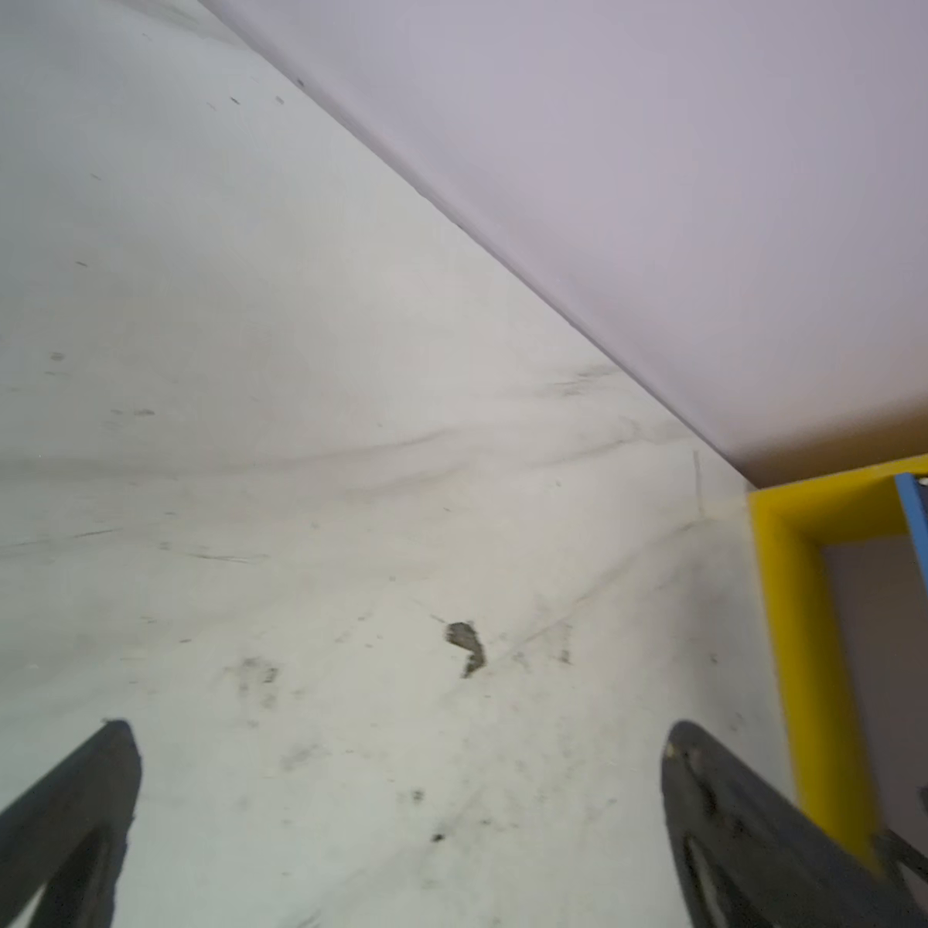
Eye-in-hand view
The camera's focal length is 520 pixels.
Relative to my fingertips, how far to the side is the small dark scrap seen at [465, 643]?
1.4 inches to the right
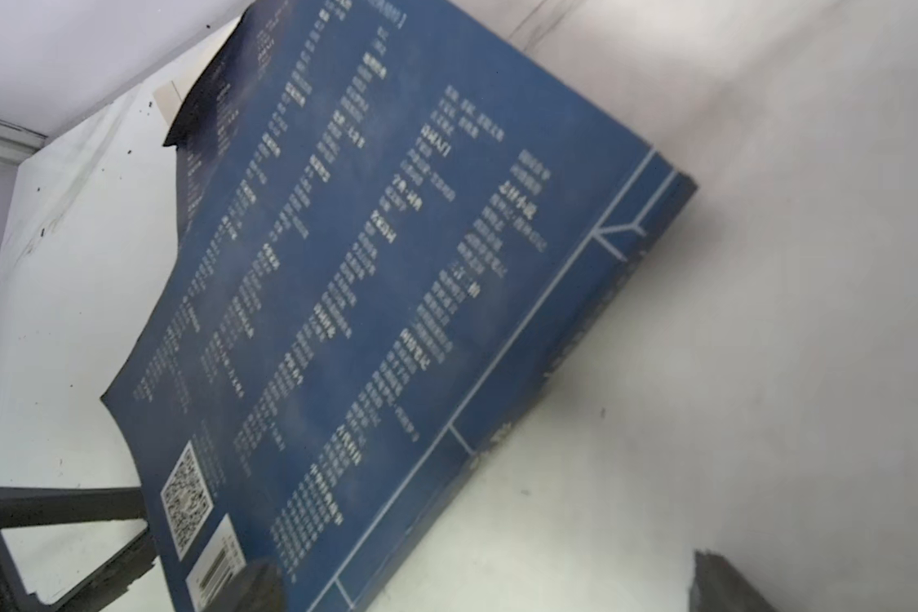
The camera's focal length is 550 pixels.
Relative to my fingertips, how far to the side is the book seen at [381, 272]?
0.9 inches to the left
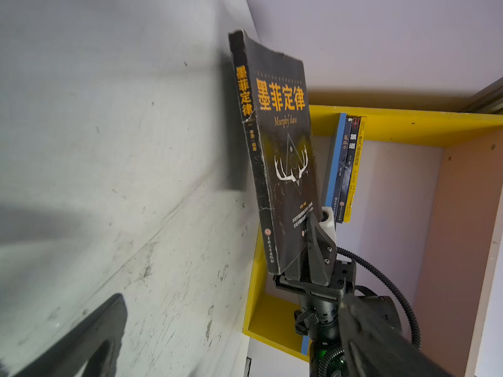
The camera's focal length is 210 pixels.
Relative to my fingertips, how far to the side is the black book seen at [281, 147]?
2.1 inches to the right
